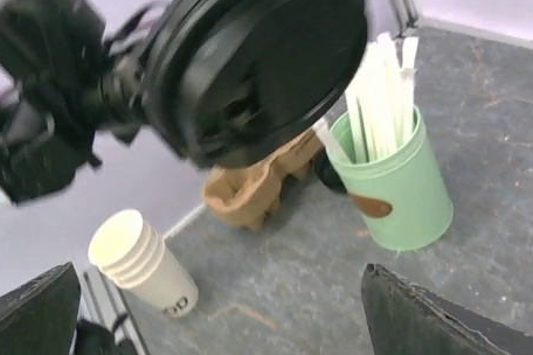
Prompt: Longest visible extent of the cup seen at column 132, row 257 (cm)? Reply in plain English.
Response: End to end, the cup seen at column 132, row 257 spans about 17.6 cm.

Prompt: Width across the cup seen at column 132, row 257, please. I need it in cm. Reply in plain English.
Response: To fit around the cup seen at column 132, row 257, the fingers should spread 8.0 cm.

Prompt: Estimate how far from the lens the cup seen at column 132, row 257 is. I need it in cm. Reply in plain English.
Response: The cup seen at column 132, row 257 appears at a camera distance of 63.9 cm.

